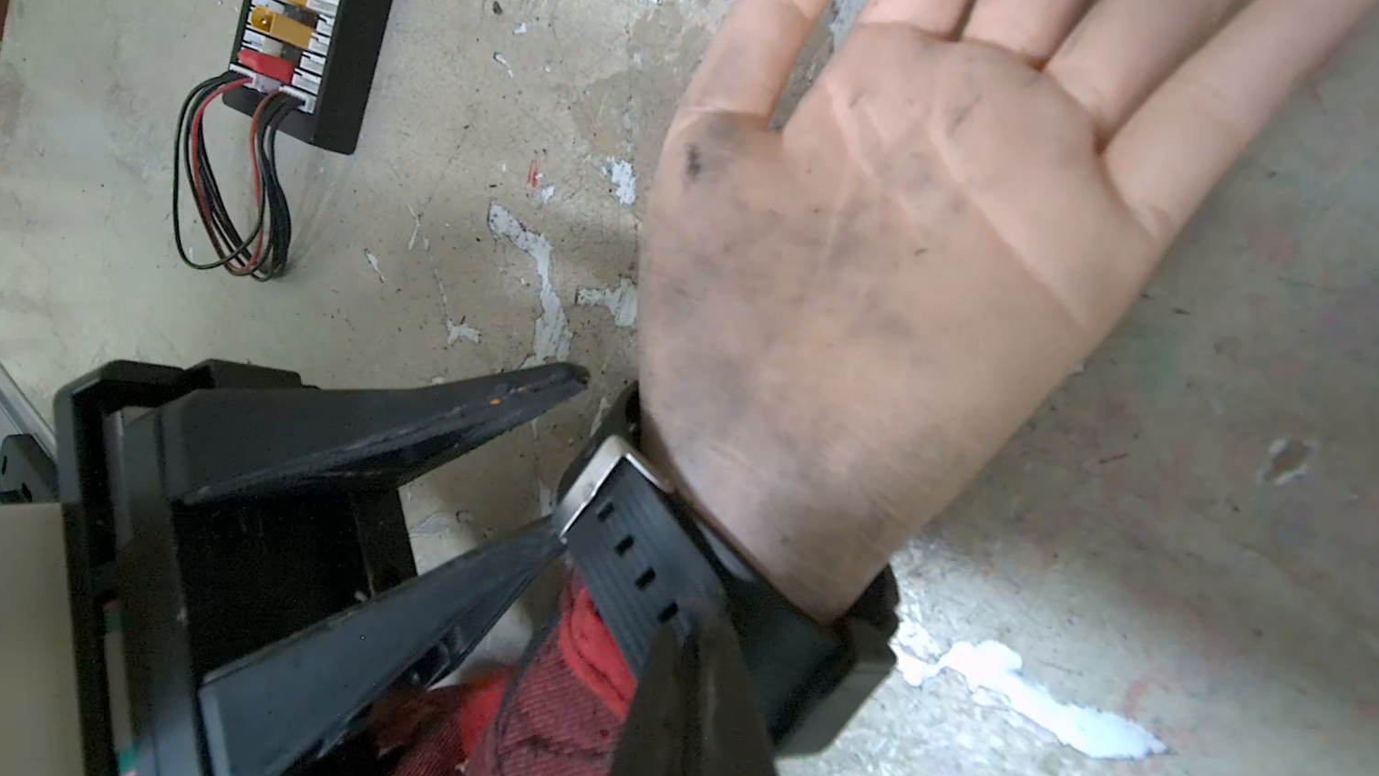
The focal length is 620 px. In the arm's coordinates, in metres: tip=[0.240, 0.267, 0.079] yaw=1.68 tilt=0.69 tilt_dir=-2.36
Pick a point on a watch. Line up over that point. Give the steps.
Watch: at (797, 646)
Going straight down, the gripper lands at: (813, 535)
Gap right in the picture ≈ 0.013 m (as if seen from straight overhead; perspective puts the point's pixel left of the landing spot)
Gap up in the picture ≈ -0.001 m
Picture right, in the arm's axes = (cos(yaw), sin(yaw)) = (cos(1.68), sin(1.68)) = (-0.109, 0.994)
Picture up, in the arm's axes = (-sin(yaw), cos(yaw)) = (-0.994, -0.109)
Move = gap right · picture right + gap up · picture up = 0.013 · (-0.109, 0.994) + (-0.001) · (-0.994, -0.109) = (0.000, 0.013) m
Goal = tip + move = (0.240, 0.267) + (0.000, 0.013) = (0.240, 0.280) m
Length of the move = √(0.000² + 0.013²) = 0.013 m
Already lined up (within 0.02 m)? 0.013 < 0.02, so yes
